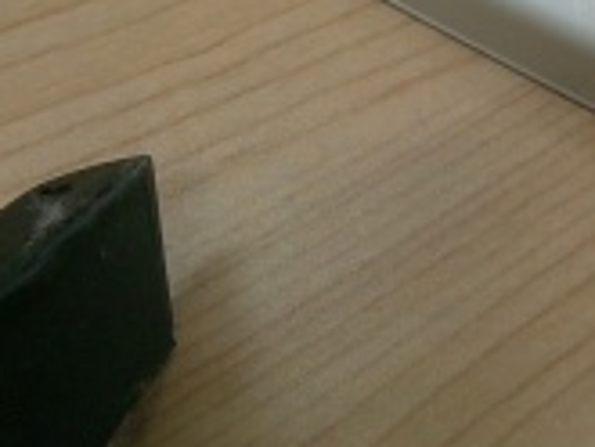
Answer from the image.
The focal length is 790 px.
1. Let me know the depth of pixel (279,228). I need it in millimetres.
About 109 mm.
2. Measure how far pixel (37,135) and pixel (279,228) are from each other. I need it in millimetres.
About 39 mm.
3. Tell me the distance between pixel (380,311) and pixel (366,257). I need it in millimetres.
About 8 mm.
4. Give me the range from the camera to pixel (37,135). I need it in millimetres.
About 122 mm.
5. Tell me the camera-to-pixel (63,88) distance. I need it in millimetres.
About 124 mm.
